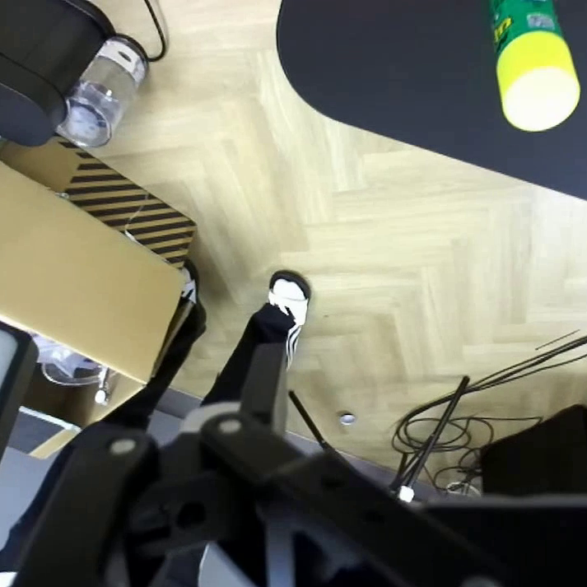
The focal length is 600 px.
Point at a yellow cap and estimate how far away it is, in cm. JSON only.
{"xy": [535, 78], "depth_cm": 23.9}
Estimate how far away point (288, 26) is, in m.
0.349
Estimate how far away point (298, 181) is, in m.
1.393
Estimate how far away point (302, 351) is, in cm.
193.7
